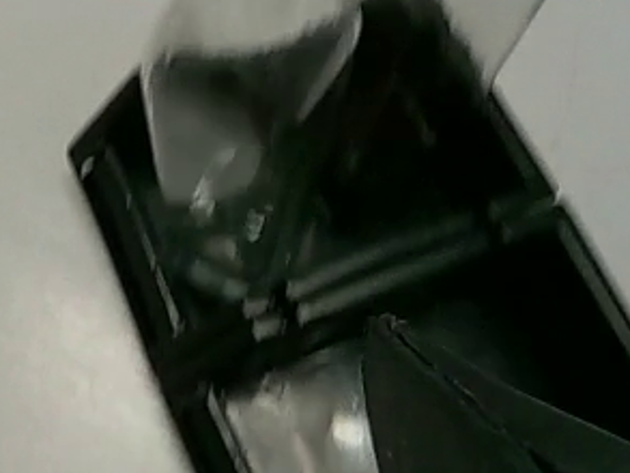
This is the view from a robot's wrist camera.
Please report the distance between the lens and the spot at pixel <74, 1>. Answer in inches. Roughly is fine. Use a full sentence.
The camera is separated from the spot at pixel <74, 1> by 18 inches.

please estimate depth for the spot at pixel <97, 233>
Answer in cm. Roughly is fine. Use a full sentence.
Relative to the camera, the spot at pixel <97, 233> sits at a depth of 41 centimetres.

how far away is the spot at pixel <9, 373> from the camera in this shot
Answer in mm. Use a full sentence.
The spot at pixel <9, 373> is at a depth of 376 millimetres.

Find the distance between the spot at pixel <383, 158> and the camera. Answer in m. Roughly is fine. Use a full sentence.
From the viewpoint of this photo, the spot at pixel <383, 158> is 0.37 metres away.

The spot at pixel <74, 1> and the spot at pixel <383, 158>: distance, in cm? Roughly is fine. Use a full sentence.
The distance of the spot at pixel <74, 1> from the spot at pixel <383, 158> is about 20 centimetres.

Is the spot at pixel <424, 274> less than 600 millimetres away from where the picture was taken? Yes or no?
Yes

